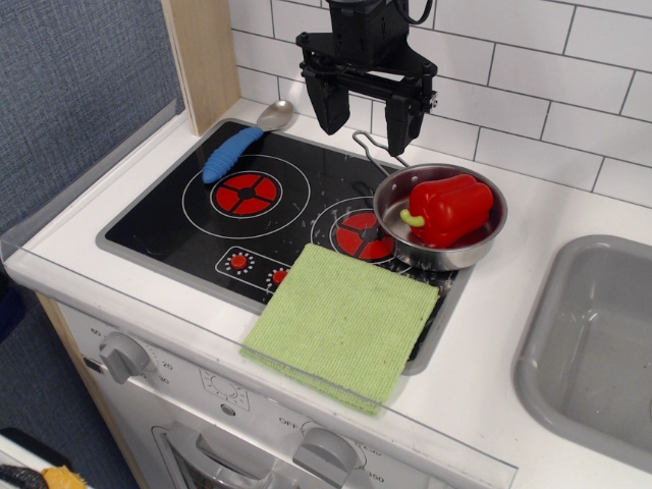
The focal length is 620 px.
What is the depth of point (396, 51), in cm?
38.7
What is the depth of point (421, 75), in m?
0.37
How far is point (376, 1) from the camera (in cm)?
34.8
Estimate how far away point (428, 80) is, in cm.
37.3
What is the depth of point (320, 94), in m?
0.42
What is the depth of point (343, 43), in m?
0.38
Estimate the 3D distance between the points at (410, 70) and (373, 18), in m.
0.04
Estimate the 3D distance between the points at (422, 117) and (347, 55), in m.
0.07
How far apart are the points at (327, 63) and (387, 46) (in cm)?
4.9
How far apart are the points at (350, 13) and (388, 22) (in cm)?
2.8
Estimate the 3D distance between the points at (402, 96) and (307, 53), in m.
0.08
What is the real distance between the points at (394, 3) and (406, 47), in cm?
2.8
